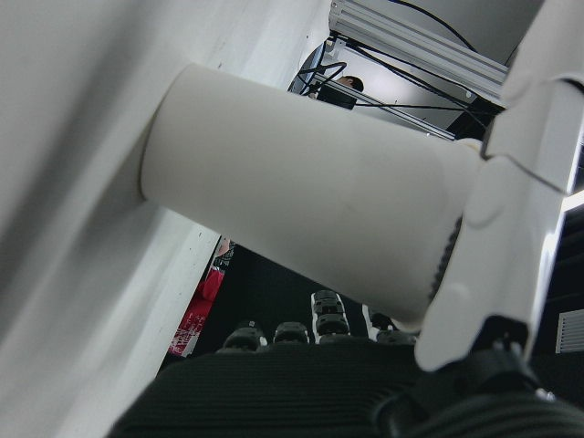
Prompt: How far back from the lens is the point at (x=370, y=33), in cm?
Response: Roughly 68.3 cm.

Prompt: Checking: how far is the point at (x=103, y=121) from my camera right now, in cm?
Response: Roughly 10.0 cm.

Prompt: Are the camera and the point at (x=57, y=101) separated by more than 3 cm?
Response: Yes.

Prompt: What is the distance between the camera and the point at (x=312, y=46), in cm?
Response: Roughly 65.2 cm.

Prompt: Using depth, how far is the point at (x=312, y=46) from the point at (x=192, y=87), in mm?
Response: Roughly 569 mm.

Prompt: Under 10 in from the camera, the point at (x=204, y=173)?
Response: Yes.

